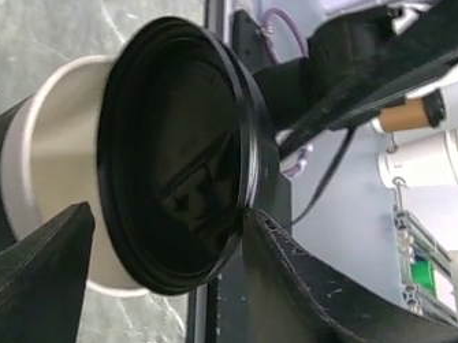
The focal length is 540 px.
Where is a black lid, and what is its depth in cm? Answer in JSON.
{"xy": [186, 151], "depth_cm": 17.9}
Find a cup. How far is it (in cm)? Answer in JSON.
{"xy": [11, 175], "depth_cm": 16.3}
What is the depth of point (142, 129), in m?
0.193
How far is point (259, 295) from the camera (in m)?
0.115
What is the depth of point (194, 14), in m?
0.485
